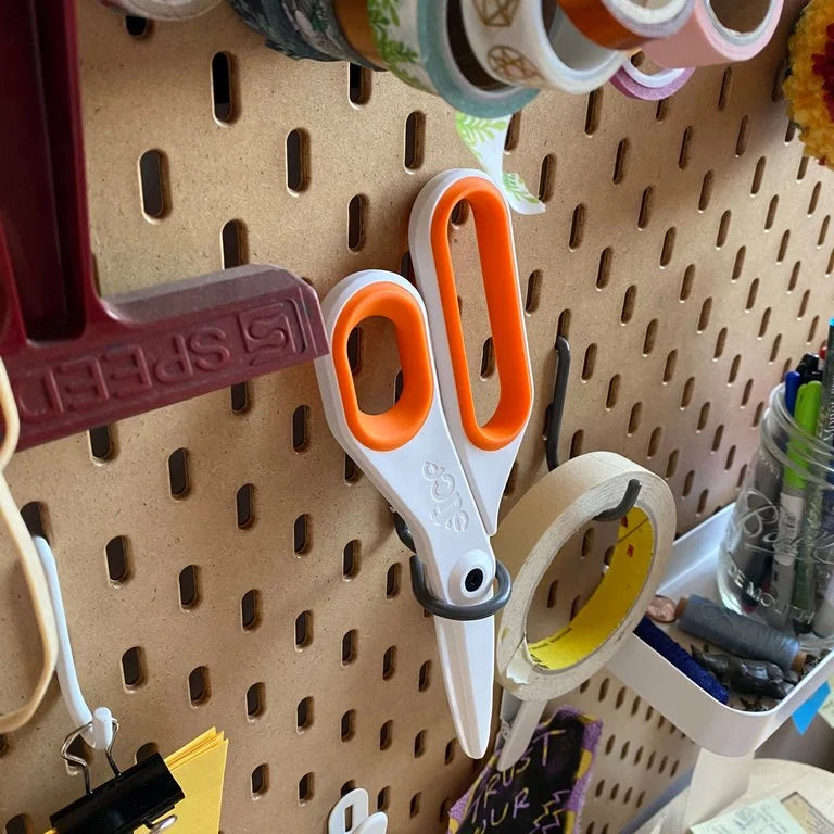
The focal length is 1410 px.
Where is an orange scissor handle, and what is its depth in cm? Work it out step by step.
Position in the image: (496, 312)
Edges: (468, 177), (503, 446)
Size in the image = sqrt((503 - 468)**2 + (446 - 177)**2) = 271 px
Actual size ~ 9.2 cm
Depth = focal length * actual size / size in the image = 1410 * 9.2 / 271 = 47.9 cm
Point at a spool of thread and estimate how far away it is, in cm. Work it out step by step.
Position in the image: (738, 633)
Edges: (678, 607), (804, 661)
Size in the image = sqrt((804 - 678)**2 + (661 - 607)**2) = 137 px
Actual size ~ 6.2 cm
Depth = focal length * actual size / size in the image = 1410 * 6.2 / 137 = 63.8 cm
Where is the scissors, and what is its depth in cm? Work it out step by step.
Position in the image: (441, 426)
Edges: (428, 182), (471, 756)
Size in the image = sqrt((471 - 428)**2 + (756 - 182)**2) = 576 px
Actual size ~ 19.2 cm
Depth = focal length * actual size / size in the image = 1410 * 19.2 / 576 = 47.0 cm
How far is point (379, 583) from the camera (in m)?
0.534
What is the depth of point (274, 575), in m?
0.491
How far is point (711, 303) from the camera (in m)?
0.616
